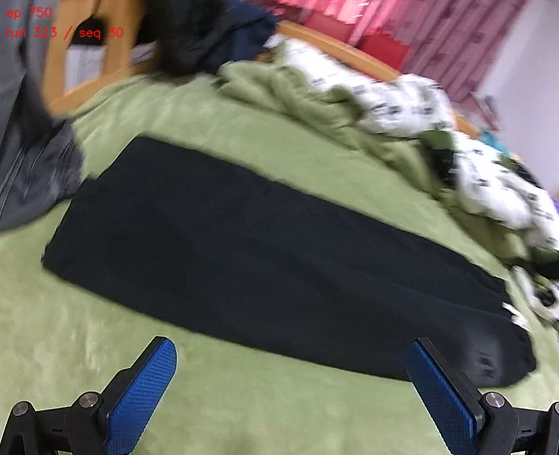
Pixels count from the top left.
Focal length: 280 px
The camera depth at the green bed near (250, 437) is 8 inches.
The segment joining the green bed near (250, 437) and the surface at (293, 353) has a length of 4 inches.
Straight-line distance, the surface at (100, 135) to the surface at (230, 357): 19 inches.
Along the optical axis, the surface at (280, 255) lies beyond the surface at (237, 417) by 5 inches.
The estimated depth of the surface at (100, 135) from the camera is 18 inches.
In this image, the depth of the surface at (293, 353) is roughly 11 inches.
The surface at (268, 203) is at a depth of 18 inches.
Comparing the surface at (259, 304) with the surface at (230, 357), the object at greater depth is the surface at (259, 304).
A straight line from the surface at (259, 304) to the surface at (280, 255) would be 3 inches long.
